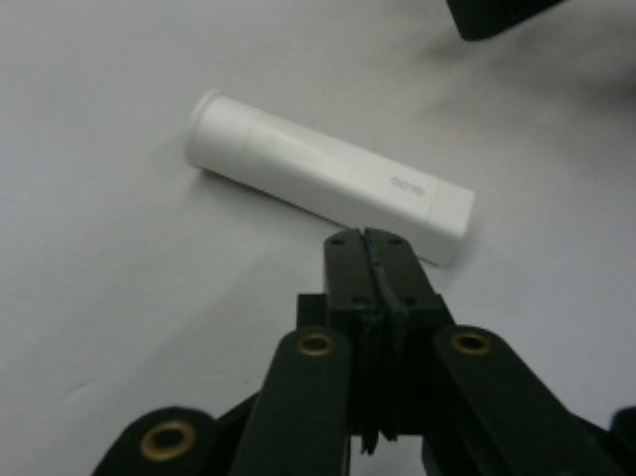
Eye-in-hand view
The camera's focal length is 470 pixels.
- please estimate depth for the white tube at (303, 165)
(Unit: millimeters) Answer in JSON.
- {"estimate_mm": 141}
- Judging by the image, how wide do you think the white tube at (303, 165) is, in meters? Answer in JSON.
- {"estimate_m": 0.024}
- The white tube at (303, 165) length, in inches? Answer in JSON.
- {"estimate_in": 3.4}
